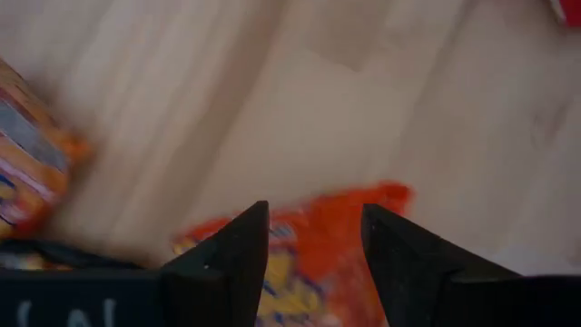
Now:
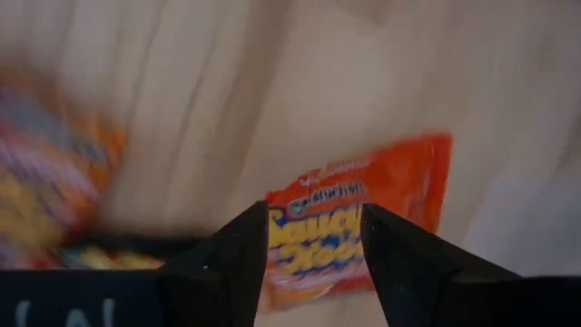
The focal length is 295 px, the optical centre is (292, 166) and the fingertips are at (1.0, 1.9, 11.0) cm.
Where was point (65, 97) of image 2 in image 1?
[60, 109]
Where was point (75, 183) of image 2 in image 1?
[33, 187]
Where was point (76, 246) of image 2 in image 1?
[18, 252]
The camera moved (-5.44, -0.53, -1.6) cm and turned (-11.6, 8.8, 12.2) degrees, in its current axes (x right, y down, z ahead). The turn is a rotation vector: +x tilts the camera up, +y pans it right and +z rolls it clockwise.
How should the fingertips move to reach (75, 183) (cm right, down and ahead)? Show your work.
Same point in image 1: (33, 187)
Lens distortion: small
With the camera's turn undone = (33, 187) rotated by (11.6, -8.8, -12.2) degrees = (-49, 194)
Parallax in x = -49 - 75 = -124 px
Pixels from centre = -49 - 292 = -341 px
Depth = (focal length * move right - pixels from centre * move ahead) / parallax = (295 * (-5.44) - (-341) * (-1.6)) / (-124) = (-1604.8 - 545.6) / (-124) = -2150.4 / (-124) = 17.3 cm
Right of the camera ≈ -12.9 cm
Down from the camera ≈ 1.0 cm
From the fingertips = (right, down, depth) - fingertips = (-12.9, 1.0, 17.3) - (1.0, 1.9, 11.0) = (-13.9, -0.9, 6.3) cm
Is that point where the fingertips would close? no
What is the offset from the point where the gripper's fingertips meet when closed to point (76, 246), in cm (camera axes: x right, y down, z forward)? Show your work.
Same point in image 1: (18, 252)
Lens distortion: small
With the camera's turn undone = (18, 252) rotated by (11.6, -8.8, -12.2) degrees = (-36, 265)
Parallax in x = -36 - 76 = -112 px
Pixels from centre = -36 - 292 = -328 px
Depth = (focal length * move right - pixels from centre * move ahead) / parallax = (295 * (-5.44) - (-328) * (-1.6)) / (-112) = (-1604.8 - 524.8) / (-112) = -2129.6 / (-112) = 19.0 cm
Right of the camera ≈ -14.1 cm
Down from the camera ≈ 5.2 cm
From the fingertips = (right, down, depth) - fingertips = (-14.1, 5.2, 19.0) - (1.0, 1.9, 11.0) = (-15.1, 3.3, 8.0) cm
Is that point where the fingertips would close? no
